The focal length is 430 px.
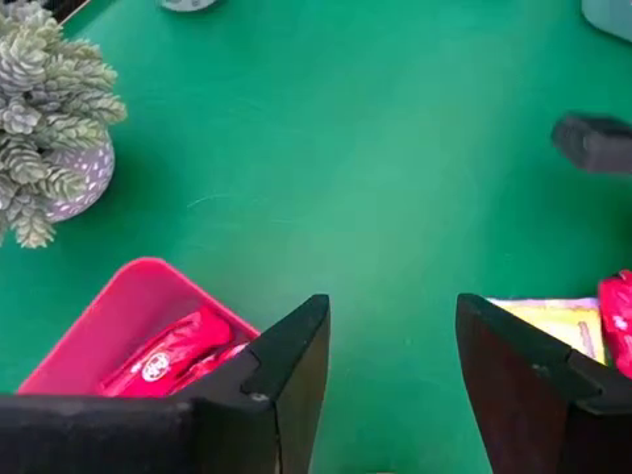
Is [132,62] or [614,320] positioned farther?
[132,62]

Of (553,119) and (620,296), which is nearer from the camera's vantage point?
(620,296)

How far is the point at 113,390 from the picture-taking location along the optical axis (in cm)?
25.8

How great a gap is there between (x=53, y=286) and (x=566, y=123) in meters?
0.35

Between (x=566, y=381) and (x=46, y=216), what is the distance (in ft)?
0.87

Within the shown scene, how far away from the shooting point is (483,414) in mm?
85

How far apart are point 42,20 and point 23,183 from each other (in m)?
0.09

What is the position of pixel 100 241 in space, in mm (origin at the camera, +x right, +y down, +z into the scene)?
(-151, 3, 308)

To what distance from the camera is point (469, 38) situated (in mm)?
350

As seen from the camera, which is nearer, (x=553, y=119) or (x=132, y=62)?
(x=553, y=119)

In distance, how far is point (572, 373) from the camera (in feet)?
0.20

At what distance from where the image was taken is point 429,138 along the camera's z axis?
32.3cm

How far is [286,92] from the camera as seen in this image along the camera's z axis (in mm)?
339

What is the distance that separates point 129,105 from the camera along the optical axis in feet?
1.11

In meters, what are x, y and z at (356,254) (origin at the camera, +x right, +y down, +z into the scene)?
(0.028, 0.012, 0.299)

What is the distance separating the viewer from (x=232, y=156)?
0.32 m

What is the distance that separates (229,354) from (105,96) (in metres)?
0.17

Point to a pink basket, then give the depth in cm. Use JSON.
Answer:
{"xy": [124, 316], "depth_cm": 25.2}
